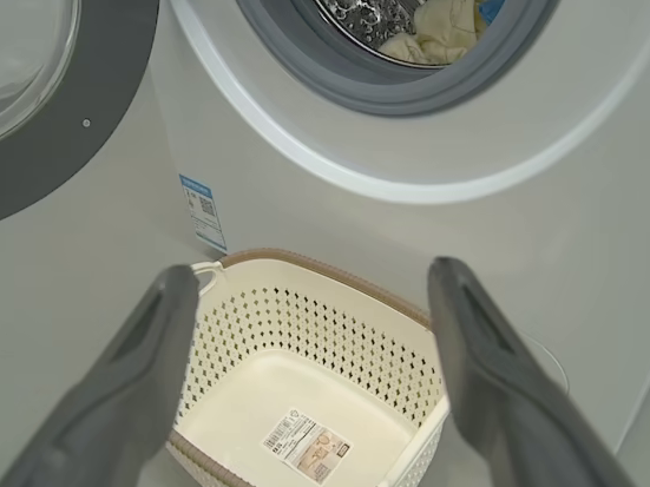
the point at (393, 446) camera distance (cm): 60.7
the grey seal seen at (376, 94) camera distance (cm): 51.0
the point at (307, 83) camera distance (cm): 55.6
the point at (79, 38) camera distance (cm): 50.9
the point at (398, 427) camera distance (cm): 61.9
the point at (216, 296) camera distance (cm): 63.5
